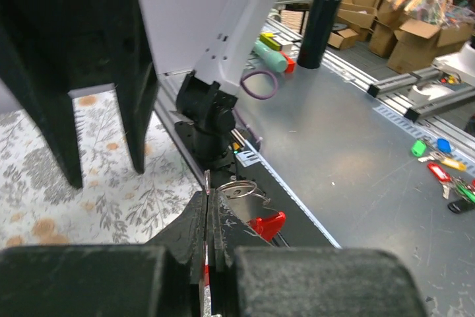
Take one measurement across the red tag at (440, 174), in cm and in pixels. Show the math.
Physical span ≈ 4.3 cm
Edges: (430, 163), (447, 181)
Apparent span = √((447 - 430)² + (181 - 163)²) = 25 px
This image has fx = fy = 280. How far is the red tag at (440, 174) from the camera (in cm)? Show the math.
Distance = focal length · physical span / apparent span = 280 · 4.3 / 25 = 48.2 cm
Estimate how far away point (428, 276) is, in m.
0.385
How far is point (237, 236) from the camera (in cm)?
8.4
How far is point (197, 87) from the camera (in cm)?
42.4
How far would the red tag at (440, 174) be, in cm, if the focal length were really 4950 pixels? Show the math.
Distance = focal length · physical span / apparent span = 4950 · 4.3 / 25 = 851.4 cm
